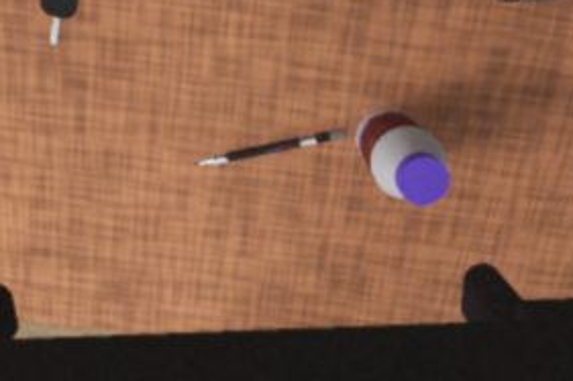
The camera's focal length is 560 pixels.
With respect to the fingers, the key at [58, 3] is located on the left.
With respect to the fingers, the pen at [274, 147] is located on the right.
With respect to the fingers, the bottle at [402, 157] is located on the right.
